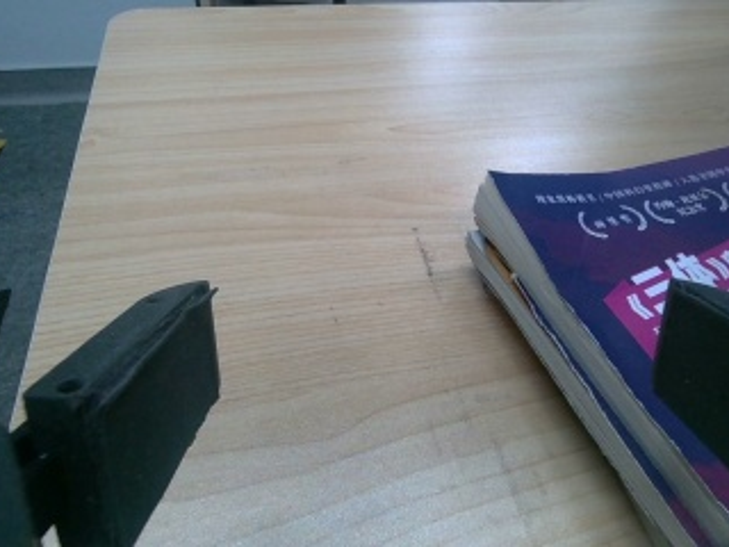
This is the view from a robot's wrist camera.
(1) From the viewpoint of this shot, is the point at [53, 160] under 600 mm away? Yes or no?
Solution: No
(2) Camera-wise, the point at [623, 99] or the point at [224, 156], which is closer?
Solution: The point at [224, 156]
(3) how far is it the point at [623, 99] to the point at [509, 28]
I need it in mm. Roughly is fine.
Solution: 112 mm
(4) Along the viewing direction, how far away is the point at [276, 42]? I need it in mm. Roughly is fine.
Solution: 332 mm
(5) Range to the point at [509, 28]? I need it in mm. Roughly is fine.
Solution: 374 mm
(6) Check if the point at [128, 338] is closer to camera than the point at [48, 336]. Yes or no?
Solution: Yes
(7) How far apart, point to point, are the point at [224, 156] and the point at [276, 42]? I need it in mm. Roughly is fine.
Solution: 130 mm
